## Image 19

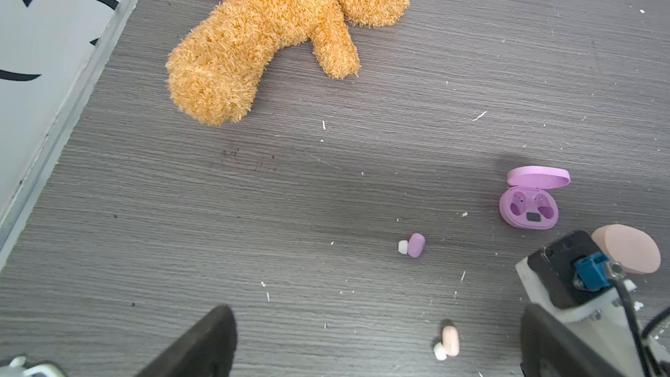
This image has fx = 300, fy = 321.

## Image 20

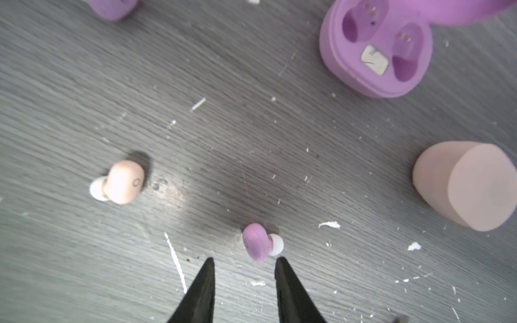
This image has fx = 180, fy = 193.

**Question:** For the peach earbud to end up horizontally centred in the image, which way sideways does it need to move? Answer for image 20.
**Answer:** Right.

